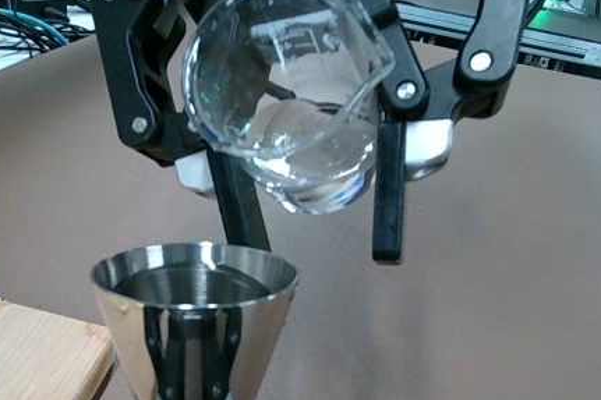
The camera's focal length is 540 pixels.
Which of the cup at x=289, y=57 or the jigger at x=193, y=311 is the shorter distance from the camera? Looks like the jigger.
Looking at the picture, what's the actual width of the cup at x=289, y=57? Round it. Probably around 6 centimetres.
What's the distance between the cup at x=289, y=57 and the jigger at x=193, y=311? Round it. I get 9 centimetres.
